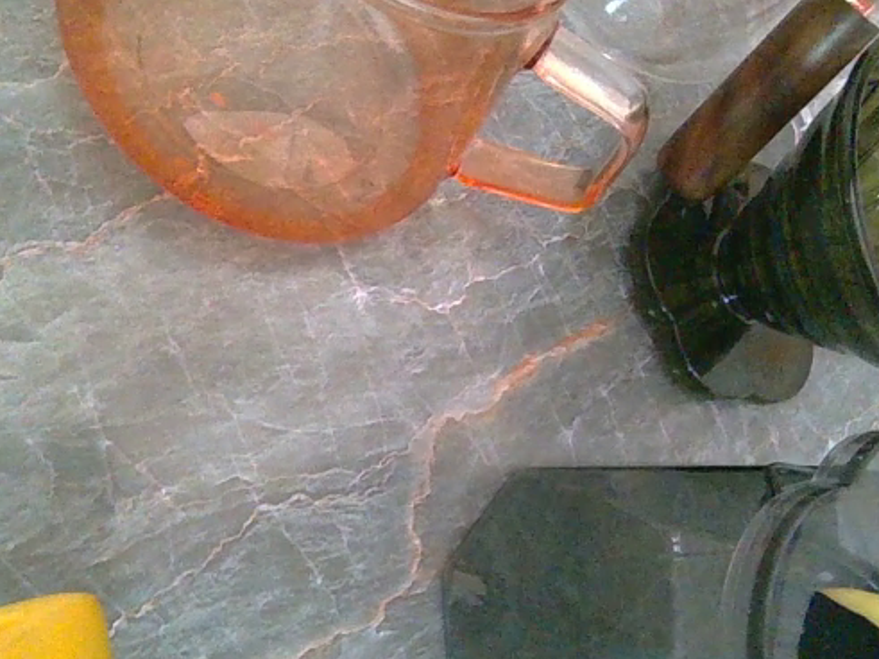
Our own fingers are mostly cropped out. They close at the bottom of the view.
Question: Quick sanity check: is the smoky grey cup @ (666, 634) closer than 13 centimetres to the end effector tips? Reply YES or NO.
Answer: YES

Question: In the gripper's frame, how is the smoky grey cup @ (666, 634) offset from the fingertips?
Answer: right: 3.8 centimetres, down: 2.5 centimetres and forward: 2.3 centimetres

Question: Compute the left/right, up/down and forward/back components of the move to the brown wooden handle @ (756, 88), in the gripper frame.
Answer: right: 8.2 centimetres, up: 5.7 centimetres and forward: 13.6 centimetres

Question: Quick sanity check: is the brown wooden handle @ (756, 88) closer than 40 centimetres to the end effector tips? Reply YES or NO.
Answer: YES

